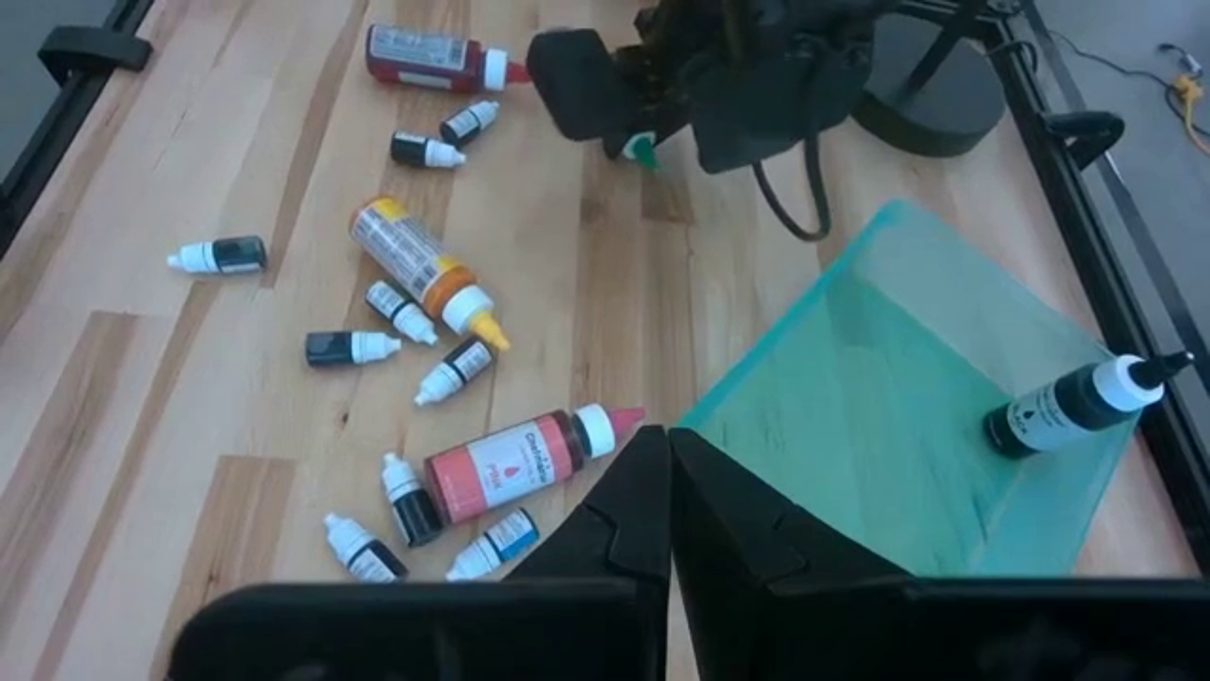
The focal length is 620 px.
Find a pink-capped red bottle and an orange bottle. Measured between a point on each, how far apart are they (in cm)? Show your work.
Pink-capped red bottle: pixel (532, 454), depth ~ 30.8 cm
Orange bottle: pixel (388, 233), depth ~ 35.1 cm
Offset across the image ~ 14.8 cm
Depth offset = 35.1 - 30.8 = 4.3 cm
Total distance = sqrt(offset across the image**2 + depth offset**2) = sqrt(14.8**2 + 4.3**2) = 15.4 cm
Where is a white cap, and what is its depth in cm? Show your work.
Position in the image: (594, 417)
Edge pixels: (588, 405), (606, 453)
Apparent span = sqrt((606 - 588)**2 + (453 - 405)**2) = 51 px
Real span ~ 2.7 cm
Distance from the camera = focal length * real span / apparent span = 620 * 2.7 / 51 = 32.8 cm
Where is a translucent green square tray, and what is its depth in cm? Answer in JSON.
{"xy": [917, 337], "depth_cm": 42.9}
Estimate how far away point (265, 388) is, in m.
0.332
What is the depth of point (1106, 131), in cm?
53.6
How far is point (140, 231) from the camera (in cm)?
36.0
